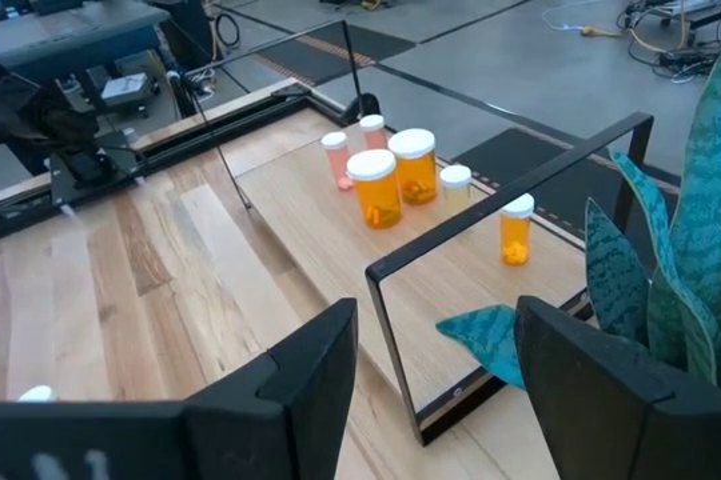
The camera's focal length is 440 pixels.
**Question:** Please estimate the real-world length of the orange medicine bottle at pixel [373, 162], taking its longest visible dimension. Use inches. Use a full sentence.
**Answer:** From one end to the other, the orange medicine bottle at pixel [373, 162] is roughly 3.0 in.

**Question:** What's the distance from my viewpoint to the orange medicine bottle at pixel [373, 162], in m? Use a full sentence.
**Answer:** The orange medicine bottle at pixel [373, 162] has a depth from the camera of 0.394 m.

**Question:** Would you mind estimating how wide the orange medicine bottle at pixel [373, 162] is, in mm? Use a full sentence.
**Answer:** In reality, the orange medicine bottle at pixel [373, 162] is 37 mm wide.

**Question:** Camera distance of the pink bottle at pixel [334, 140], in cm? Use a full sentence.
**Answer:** Looking through the camera, the pink bottle at pixel [334, 140] is about 45.2 cm away.

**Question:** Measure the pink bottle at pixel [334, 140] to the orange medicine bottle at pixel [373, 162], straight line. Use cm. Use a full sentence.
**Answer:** Measured in 3D, the distance from the pink bottle at pixel [334, 140] to the orange medicine bottle at pixel [373, 162] is 7.9 cm.

